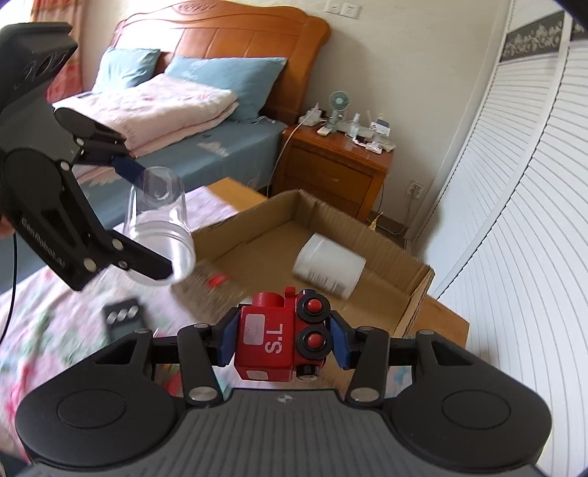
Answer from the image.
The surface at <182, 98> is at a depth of 95.2cm.
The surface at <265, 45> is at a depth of 110.5cm.
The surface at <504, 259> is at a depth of 45.6cm.
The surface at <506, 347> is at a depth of 33.6cm.
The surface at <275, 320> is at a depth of 12.4cm.
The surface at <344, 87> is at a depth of 121.6cm.
